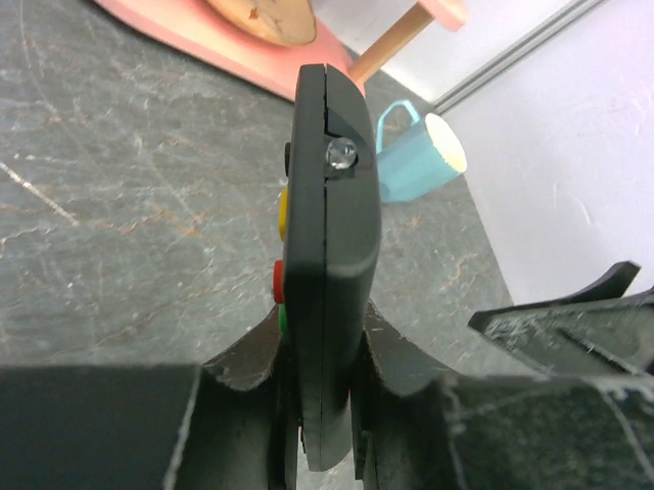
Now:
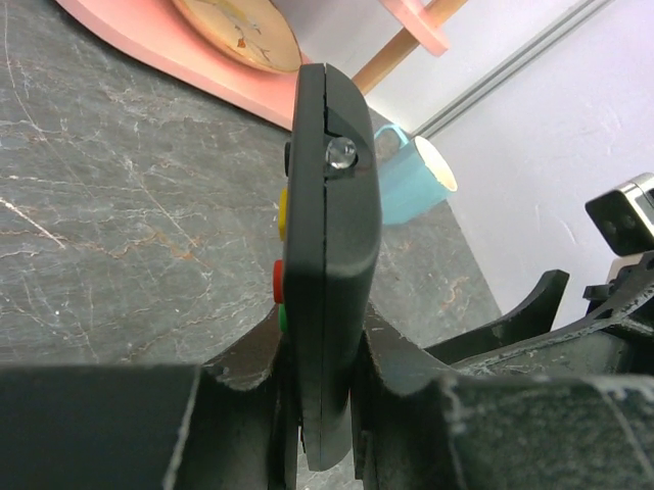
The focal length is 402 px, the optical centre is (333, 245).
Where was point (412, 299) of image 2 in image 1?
[414, 276]
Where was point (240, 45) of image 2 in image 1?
[252, 16]
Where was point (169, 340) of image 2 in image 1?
[171, 311]
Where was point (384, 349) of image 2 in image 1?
on the gripper
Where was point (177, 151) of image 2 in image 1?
[185, 128]
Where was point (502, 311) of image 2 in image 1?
[510, 290]
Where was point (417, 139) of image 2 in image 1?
[428, 117]
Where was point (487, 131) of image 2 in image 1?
[511, 103]
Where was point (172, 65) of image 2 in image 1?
[182, 41]
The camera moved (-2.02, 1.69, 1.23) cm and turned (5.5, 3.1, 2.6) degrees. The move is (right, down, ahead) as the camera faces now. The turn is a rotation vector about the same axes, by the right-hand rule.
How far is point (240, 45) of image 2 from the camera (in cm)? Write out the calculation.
In image 1: (252, 16)
Lens distortion: small
Without the rotation = (252, 16) rotated by (-5.5, -3.1, -2.6) degrees = (224, 66)
Parallax in y = 66 − 45 = 21 px
Pixels from centre = 66 − 245 = -179 px
Depth = (focal length × move down − pixels from centre × move ahead) / parallax = (402 × 1.69 − (-179) × 1.23) / 21 = (679.38 − (-220.17)) / 21 = 899.55 / 21 = 42.8 cm
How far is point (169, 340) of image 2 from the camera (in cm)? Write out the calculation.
In image 1: (171, 311)
Lens distortion: small
Without the rotation = (171, 311) rotated by (-5.5, -3.1, -2.6) degrees = (145, 362)
Parallax in x = 145 − 169 = -24 px
Pixels from centre = 145 − 333 = -188 px
Depth = (focal length × move right − pixels from centre × move ahead) / parallax = (402 × (-2.02) − (-188) × 1.23) / (-24) = (-812.04 − (-231.24)) / (-24) = -580.8 / (-24) = 24.2 cm
